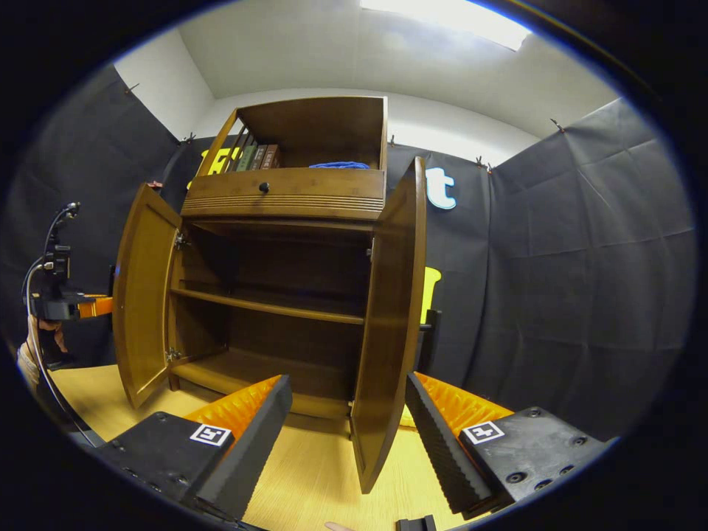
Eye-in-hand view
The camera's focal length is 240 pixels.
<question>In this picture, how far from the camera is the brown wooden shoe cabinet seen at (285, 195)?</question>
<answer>0.532 meters</answer>
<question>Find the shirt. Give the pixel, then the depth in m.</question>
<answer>can't see any shirt</answer>
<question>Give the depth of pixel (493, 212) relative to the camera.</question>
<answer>1.128 meters</answer>
